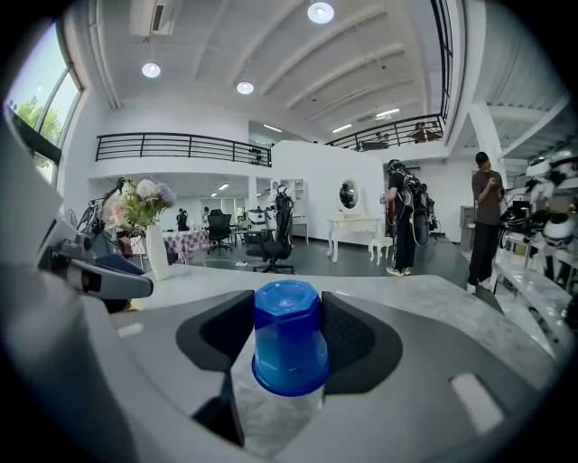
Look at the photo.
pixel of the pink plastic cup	No pink plastic cup in view.
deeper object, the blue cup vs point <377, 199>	point <377, 199>
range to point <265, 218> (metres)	4.5
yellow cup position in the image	Not in view.
